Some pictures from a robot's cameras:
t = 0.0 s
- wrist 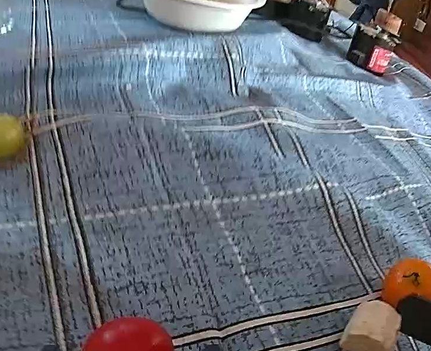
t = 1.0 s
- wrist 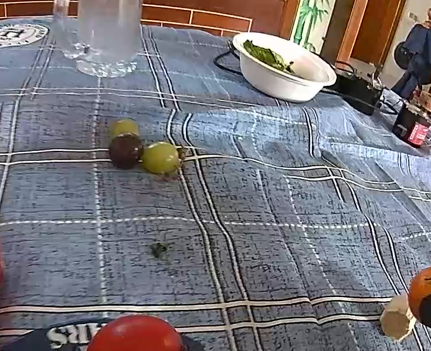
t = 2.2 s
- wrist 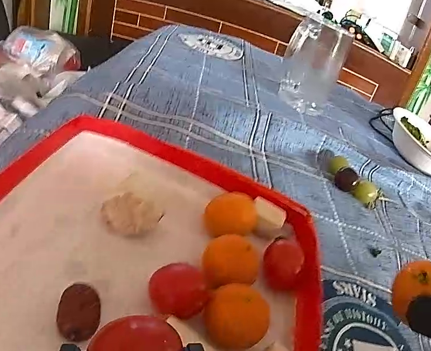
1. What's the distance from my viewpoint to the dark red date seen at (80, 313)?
14.6 cm
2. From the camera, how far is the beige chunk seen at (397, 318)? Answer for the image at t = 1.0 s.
20.7 cm
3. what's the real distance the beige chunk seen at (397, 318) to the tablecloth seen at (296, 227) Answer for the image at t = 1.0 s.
10.5 cm
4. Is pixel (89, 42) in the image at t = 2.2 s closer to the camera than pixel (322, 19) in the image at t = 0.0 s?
no
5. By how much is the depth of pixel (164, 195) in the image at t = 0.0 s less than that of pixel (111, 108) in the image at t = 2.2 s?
15.6 cm
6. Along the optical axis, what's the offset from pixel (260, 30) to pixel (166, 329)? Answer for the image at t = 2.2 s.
-106.1 cm
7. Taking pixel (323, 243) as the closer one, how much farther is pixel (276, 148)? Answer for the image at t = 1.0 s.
9.6 cm
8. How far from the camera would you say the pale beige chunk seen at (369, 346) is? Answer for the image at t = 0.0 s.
12.9 cm
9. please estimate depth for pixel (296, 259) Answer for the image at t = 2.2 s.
22.5 cm
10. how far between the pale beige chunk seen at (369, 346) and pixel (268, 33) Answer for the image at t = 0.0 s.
31.4 cm
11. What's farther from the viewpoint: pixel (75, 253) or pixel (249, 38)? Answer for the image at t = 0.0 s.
pixel (249, 38)
